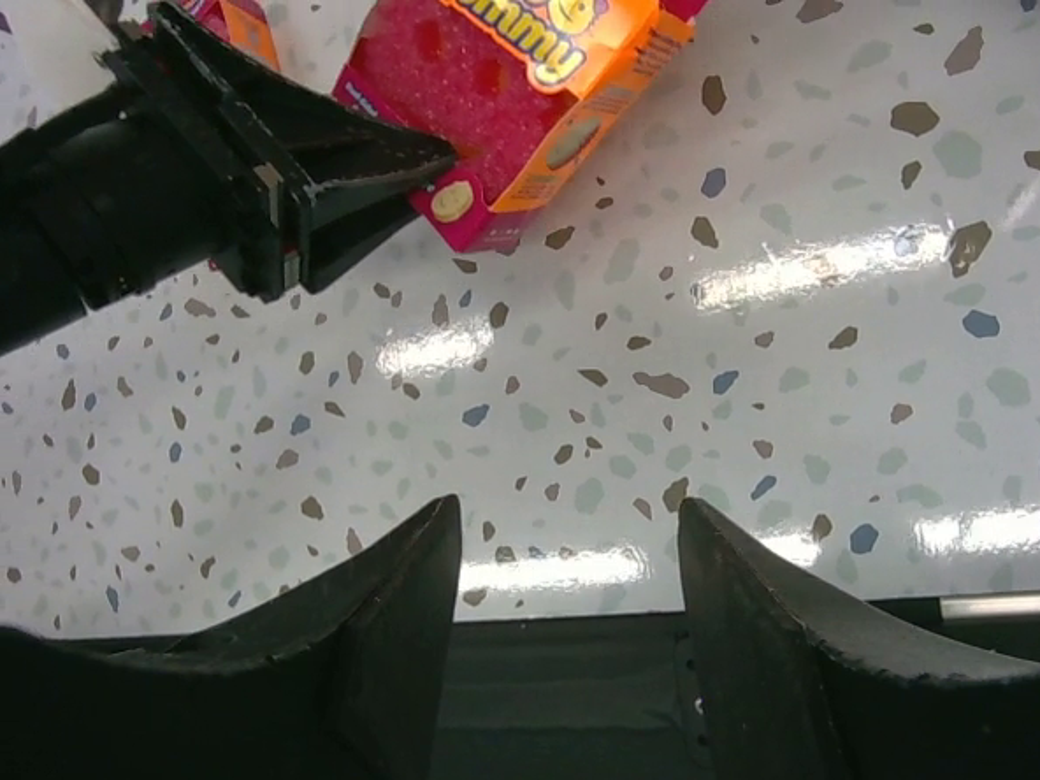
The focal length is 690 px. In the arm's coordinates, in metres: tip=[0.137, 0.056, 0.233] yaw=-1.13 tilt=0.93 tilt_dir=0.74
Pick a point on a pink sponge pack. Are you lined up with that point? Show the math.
Pink sponge pack: at (522, 83)
Spot straight below the gripper: (735, 465)
Error right in the picture: about -0.066 m
Error up in the picture: about 0.158 m
Picture right, in the arm's axes = (cos(yaw), sin(yaw)) = (cos(-1.13), sin(-1.13)) = (0.427, -0.904)
Picture up, in the arm's axes = (-sin(yaw), cos(yaw)) = (0.904, 0.427)
Move = error right * picture right + error up * picture up = -0.066 * (0.427, -0.904) + 0.158 * (0.904, 0.427) = (0.115, 0.127) m
Target = tip + move = (0.137, 0.056) + (0.115, 0.127) = (0.252, 0.183) m
Length of the move = sqrt(0.115^2 + 0.127^2) = 0.171 m
Lined up (within 0.02 m)? 0.171 >= 0.02, so no
